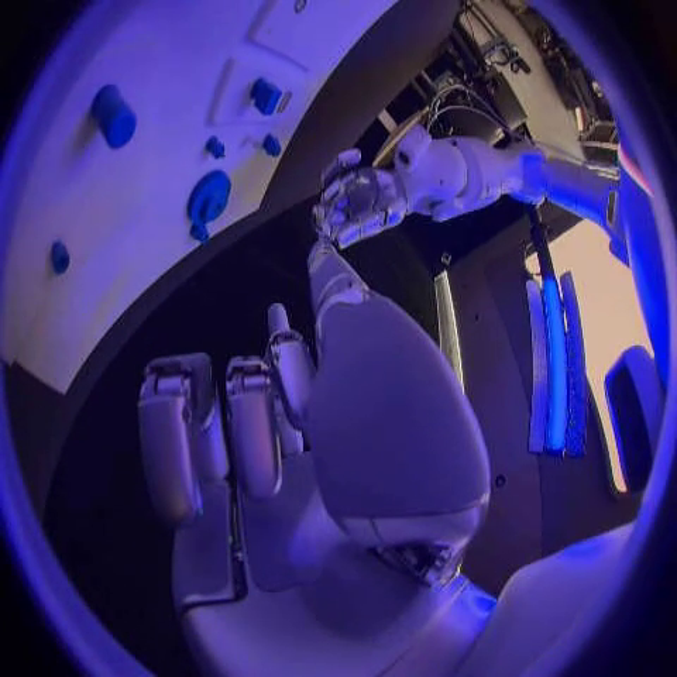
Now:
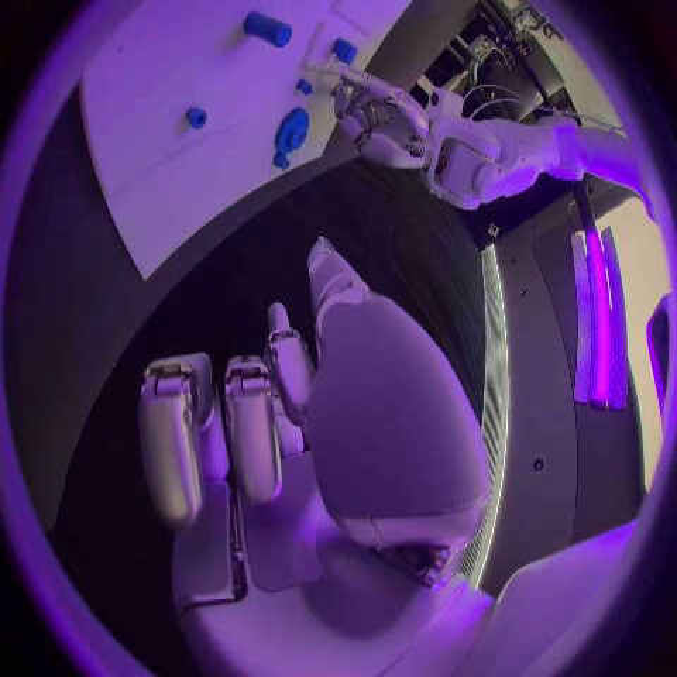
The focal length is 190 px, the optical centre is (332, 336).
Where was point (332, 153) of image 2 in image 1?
[271, 202]
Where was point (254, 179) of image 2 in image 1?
[170, 257]
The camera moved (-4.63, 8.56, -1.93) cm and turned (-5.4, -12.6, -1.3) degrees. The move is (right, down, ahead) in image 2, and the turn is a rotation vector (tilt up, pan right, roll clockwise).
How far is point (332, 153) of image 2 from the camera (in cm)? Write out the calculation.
Match in image 1: (271, 202)
Lens distortion: too large to triangulate
Depth by eye: about 40.0 cm
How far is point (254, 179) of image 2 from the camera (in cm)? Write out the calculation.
Match in image 1: (170, 257)
Lens distortion: too large to triangulate
Depth by eye: about 23.9 cm
